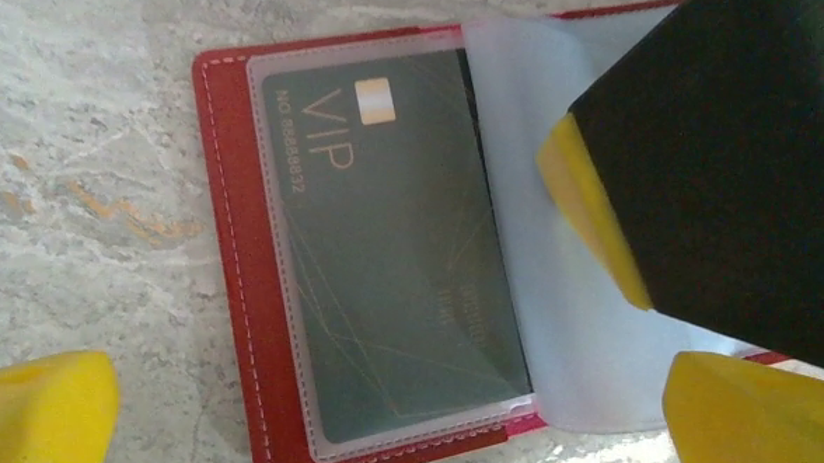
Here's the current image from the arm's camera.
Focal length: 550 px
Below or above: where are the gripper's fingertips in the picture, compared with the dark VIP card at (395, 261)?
below
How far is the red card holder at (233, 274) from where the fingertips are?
51 millimetres
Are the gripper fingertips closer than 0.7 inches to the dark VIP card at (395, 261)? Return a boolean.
false
